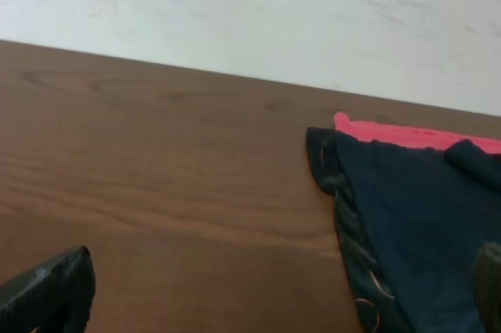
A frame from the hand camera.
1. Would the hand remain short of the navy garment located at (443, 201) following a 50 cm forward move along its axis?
No
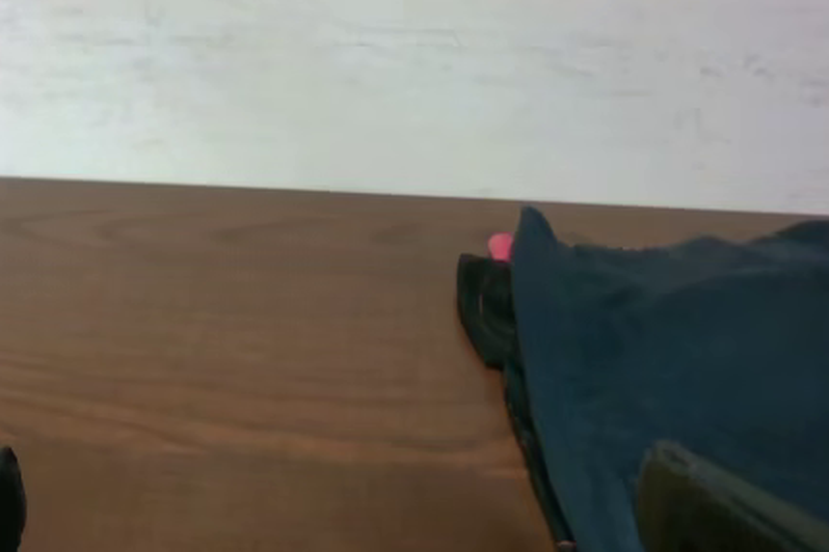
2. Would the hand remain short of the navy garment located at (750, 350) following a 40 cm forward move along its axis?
No
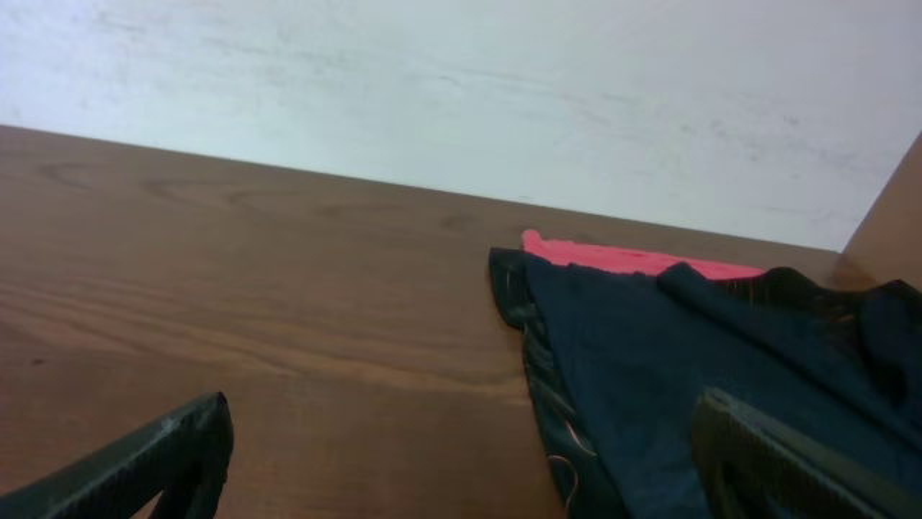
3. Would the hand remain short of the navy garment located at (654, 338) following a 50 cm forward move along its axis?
No
